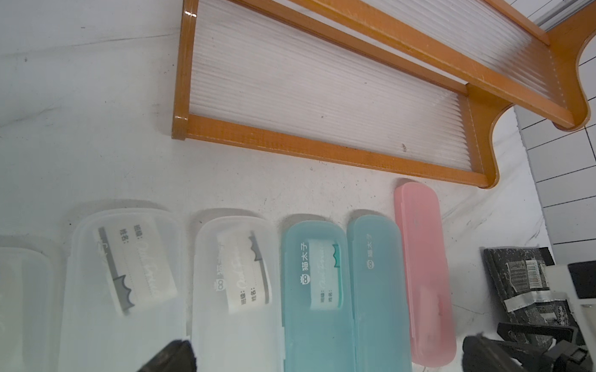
Prompt: which one closer to camera, the spot at pixel [260, 303] or the spot at pixel [396, 167]?
[A] the spot at pixel [260, 303]
[B] the spot at pixel [396, 167]
Response: A

Prompt: Does the spot at pixel [274, 133] lie farther from the camera than the spot at pixel [107, 191]?
[A] Yes
[B] No
Response: A

Prompt: Roughly how far is the spot at pixel [95, 267] from the spot at pixel [446, 84] in the actual scene?
[A] 135 cm
[B] 212 cm
[C] 85 cm
[D] 54 cm
Response: D

Prompt: Estimate the camera's range to the spot at pixel [196, 324].
[A] 25 cm
[B] 41 cm
[C] 67 cm
Response: A

Prompt: From the camera's viewpoint, is the spot at pixel [446, 84] closer in than the spot at pixel [95, 267]?
[A] No
[B] Yes
Response: A

Prompt: What's the straight distance from the spot at pixel [396, 167] over to the spot at pixel [274, 133]?
[A] 25 cm
[B] 18 cm
Response: B

